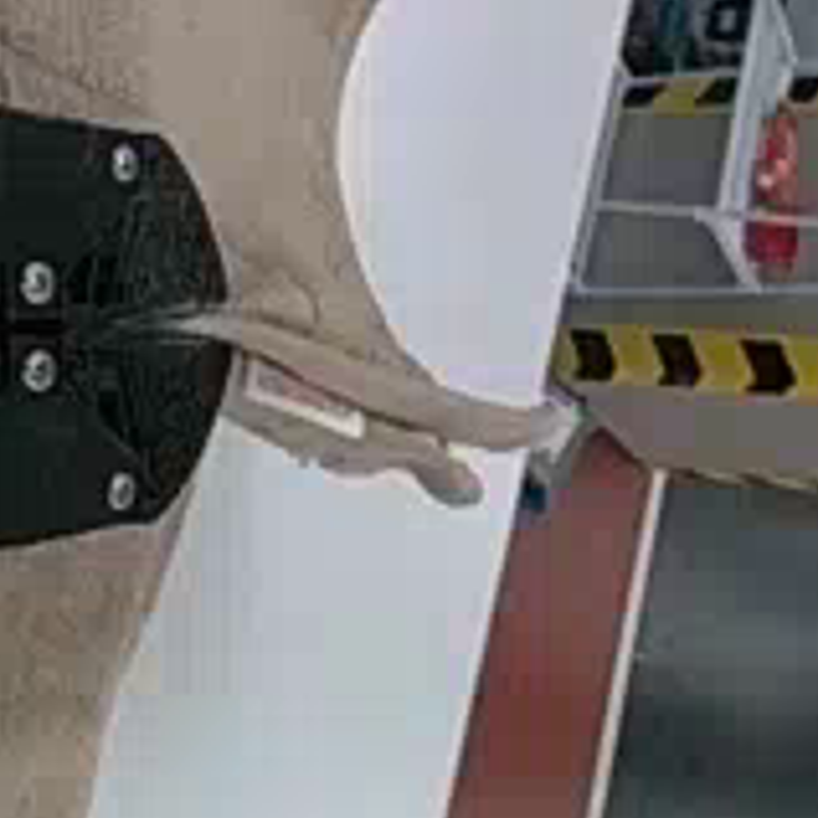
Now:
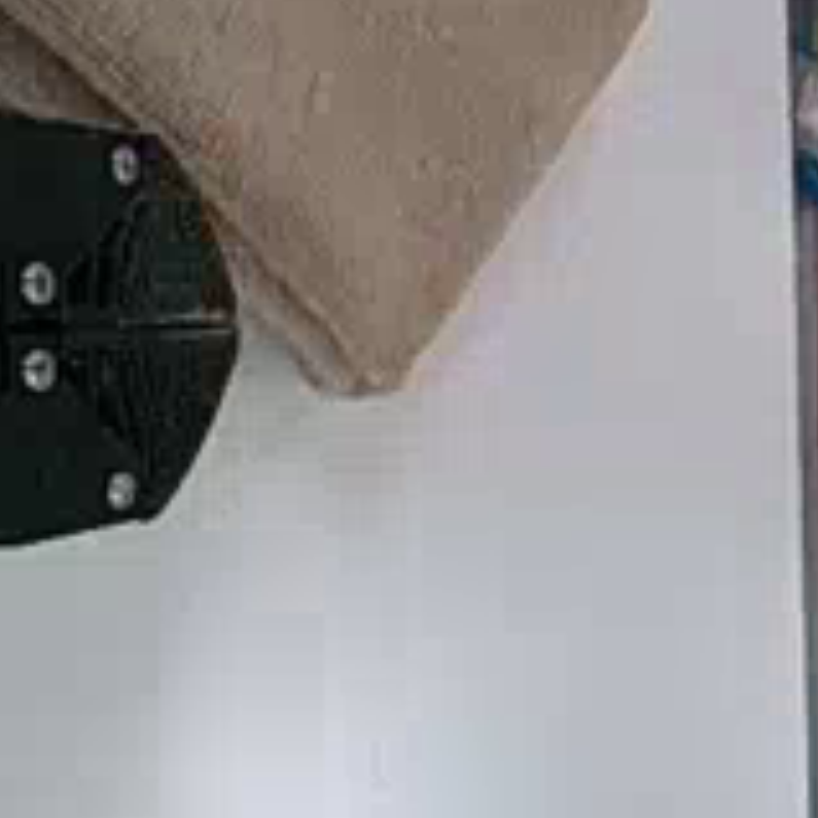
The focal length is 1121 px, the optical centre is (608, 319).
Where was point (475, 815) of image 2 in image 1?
out of view
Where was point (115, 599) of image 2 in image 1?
out of view
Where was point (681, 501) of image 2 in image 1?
out of view
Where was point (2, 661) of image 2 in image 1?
out of view
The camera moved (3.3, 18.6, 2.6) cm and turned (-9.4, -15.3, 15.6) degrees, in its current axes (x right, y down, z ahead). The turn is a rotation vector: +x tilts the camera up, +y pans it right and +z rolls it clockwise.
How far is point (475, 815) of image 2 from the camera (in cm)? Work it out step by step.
In image 1: out of view, so can't triangulate
Depth ≈ 31.2 cm
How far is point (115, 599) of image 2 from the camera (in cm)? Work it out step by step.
In image 1: out of view, so can't triangulate
Depth ≈ 23.7 cm
